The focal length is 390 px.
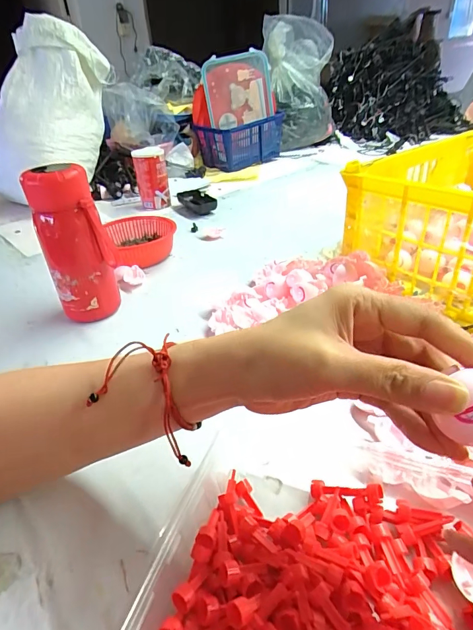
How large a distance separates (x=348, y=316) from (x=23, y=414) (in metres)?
0.202

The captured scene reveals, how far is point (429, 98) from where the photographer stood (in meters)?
1.269

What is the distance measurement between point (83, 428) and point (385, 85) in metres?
1.334

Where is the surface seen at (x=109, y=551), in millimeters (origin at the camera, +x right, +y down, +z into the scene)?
(-84, 157, 261)

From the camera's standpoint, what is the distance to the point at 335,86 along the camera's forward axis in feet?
4.143

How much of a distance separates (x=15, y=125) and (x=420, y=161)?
734 millimetres

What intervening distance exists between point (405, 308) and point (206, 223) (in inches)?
23.82

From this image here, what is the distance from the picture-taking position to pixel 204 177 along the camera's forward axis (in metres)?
1.022

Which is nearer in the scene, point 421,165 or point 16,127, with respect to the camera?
point 421,165

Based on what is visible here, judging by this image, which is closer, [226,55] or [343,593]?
[343,593]

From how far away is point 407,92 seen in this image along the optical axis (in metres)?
1.203

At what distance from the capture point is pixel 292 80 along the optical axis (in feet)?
3.752

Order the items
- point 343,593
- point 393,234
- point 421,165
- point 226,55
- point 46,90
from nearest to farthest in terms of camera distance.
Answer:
point 343,593
point 393,234
point 421,165
point 46,90
point 226,55

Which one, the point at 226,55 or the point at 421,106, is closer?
the point at 226,55

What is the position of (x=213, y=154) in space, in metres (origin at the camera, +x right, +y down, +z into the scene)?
(-0.064, -0.434, 1.069)

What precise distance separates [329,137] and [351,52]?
0.253 metres

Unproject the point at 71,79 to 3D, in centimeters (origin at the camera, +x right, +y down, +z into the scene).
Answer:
(-33.3, -47.6, 79.7)

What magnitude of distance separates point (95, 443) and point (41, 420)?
0.035 meters

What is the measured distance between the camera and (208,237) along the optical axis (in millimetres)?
691

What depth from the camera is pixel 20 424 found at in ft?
0.788

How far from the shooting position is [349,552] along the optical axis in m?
0.230

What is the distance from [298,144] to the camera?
1.184 m

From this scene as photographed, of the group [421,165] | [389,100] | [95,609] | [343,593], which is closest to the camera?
[343,593]
